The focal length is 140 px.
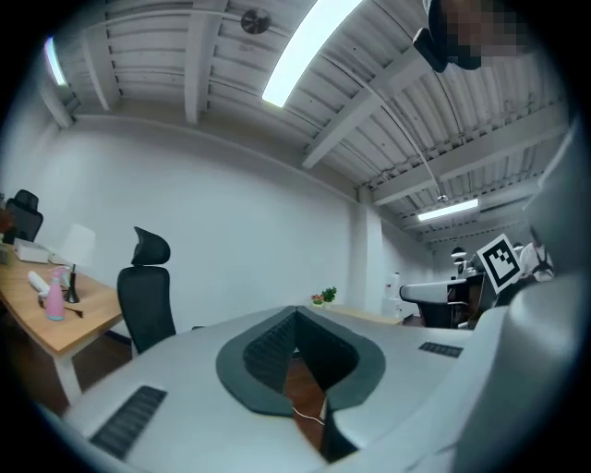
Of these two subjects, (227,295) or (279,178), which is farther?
(279,178)

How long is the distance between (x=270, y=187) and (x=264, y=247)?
3.784 ft

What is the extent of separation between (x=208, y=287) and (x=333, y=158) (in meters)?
3.690

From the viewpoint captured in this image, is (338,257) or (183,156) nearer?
(183,156)

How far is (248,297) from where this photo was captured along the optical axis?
82.94 inches

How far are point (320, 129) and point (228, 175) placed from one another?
1998 mm

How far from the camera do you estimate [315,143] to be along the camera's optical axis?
245.6 centimetres

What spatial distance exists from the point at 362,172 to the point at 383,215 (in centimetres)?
197.6

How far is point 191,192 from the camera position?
187.7cm

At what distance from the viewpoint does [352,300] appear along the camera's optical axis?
321.4 cm

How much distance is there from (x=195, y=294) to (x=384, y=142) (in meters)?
4.473

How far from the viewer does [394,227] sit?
16.322 feet

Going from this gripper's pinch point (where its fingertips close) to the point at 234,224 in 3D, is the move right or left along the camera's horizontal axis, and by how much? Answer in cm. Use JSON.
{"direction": "left", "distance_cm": 105.1}

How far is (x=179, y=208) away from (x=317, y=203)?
2.684 m

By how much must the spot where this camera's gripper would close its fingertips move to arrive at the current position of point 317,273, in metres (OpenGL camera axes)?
(0.407, -0.733, -2.742)

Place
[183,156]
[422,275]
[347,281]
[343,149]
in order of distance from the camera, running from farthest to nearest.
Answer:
[422,275] → [347,281] → [343,149] → [183,156]

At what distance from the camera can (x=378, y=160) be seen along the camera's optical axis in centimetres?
284.3

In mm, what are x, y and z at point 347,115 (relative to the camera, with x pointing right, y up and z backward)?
(765, 1855, -1656)

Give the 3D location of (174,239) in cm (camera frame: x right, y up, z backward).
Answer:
(-183.3, -4.8, -167.6)

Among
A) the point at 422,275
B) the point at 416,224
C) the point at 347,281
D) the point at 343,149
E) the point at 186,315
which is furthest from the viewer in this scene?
the point at 422,275

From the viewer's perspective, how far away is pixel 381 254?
3589 millimetres

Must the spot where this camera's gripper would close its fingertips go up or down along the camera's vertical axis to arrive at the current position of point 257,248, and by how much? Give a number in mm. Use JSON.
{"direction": "down", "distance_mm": 143}

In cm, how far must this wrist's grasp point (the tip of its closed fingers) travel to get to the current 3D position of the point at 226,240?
227.3

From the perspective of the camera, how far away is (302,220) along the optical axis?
286.3 centimetres

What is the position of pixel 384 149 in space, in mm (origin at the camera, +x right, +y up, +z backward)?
(1939, 1948, -2506)

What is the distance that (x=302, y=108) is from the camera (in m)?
1.972

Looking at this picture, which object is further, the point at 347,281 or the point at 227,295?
the point at 347,281
